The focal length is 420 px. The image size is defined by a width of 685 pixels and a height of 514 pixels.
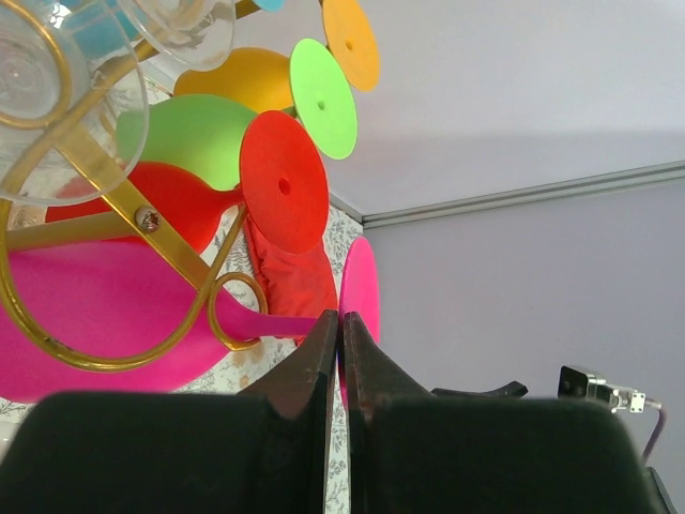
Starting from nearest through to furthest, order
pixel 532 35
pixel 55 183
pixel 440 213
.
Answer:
pixel 55 183 < pixel 532 35 < pixel 440 213

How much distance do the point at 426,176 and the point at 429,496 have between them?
2.977 ft

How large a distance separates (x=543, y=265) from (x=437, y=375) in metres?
0.344

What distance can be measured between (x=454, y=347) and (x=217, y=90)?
2.612 ft

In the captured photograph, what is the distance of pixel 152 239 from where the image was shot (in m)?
0.147

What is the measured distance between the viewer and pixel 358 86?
0.303 m

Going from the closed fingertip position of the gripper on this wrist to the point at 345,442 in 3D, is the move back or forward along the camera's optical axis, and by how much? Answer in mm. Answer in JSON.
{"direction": "back", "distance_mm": 102}

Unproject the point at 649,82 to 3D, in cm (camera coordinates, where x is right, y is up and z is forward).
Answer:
(43.8, 25.9, 59.2)

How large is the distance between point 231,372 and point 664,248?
0.843 meters

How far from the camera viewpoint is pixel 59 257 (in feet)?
0.570

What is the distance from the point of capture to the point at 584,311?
0.852 meters

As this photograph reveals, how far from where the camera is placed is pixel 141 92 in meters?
0.140

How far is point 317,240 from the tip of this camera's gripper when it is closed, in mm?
85

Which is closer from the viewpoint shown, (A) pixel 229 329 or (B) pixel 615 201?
(A) pixel 229 329

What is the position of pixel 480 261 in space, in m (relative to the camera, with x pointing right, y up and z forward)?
(0.318, 0.002, 0.981)

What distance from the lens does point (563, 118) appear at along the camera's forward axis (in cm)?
67.8

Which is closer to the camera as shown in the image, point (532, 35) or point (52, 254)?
point (52, 254)

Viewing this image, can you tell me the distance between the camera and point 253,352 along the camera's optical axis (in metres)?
0.672

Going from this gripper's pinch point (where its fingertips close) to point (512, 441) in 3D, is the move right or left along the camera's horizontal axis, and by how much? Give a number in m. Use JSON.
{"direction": "right", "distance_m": 0.016}

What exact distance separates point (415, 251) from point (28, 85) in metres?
0.991

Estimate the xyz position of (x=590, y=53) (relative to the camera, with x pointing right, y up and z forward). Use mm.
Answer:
(320, 274, 537)

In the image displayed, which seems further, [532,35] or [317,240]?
[532,35]

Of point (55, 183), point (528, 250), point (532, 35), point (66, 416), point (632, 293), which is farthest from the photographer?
point (528, 250)

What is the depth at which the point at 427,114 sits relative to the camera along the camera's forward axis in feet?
2.213

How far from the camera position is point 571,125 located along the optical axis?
698 millimetres

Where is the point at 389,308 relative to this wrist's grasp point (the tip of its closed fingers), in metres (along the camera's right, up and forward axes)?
(0.116, -0.099, 0.911)
